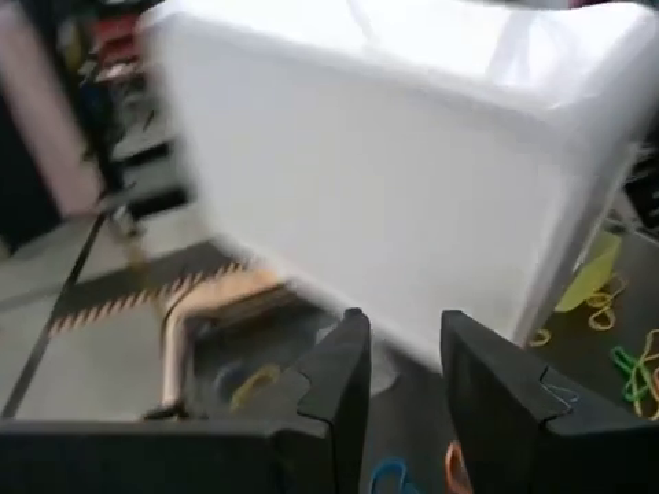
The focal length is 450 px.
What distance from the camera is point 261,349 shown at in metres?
0.65

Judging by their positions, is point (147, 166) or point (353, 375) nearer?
point (353, 375)

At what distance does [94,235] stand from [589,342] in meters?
3.70

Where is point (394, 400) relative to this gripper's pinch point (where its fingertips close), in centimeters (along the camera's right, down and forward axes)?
(5.8, 16.1, 41.1)

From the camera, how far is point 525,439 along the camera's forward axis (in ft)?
0.20

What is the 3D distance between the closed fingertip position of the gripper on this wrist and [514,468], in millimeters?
47

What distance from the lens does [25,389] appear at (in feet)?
6.92

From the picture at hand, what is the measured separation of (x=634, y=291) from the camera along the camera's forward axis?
1.877 ft

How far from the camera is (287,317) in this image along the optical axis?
2.290ft

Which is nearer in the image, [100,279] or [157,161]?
[157,161]

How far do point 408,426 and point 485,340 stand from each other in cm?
44.5

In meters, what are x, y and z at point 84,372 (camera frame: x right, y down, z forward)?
(-1.116, 0.576, 2.115)

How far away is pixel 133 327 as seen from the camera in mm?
2346

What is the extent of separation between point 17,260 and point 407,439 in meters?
3.81

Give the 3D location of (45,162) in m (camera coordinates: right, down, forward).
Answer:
(-2.138, -0.639, 3.538)

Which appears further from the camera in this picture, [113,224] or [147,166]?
[147,166]

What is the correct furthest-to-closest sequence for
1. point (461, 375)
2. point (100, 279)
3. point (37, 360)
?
1. point (100, 279)
2. point (37, 360)
3. point (461, 375)

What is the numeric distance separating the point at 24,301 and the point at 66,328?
0.60m

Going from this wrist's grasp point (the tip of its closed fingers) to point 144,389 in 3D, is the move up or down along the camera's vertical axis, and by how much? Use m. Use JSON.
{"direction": "down", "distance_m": 0.578}

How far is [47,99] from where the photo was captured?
3364 mm

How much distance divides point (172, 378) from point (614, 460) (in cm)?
65.0

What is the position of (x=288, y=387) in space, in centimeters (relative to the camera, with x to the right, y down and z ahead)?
(-0.6, 2.1, 6.7)

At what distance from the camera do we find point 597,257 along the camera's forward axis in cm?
59.7

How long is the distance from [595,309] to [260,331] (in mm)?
476

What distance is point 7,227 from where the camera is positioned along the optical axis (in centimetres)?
345.9

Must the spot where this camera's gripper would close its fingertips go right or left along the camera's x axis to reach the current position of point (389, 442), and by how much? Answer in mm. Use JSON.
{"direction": "right", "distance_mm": 46}

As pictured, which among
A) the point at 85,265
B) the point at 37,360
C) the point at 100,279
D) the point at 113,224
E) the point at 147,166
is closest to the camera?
the point at 113,224
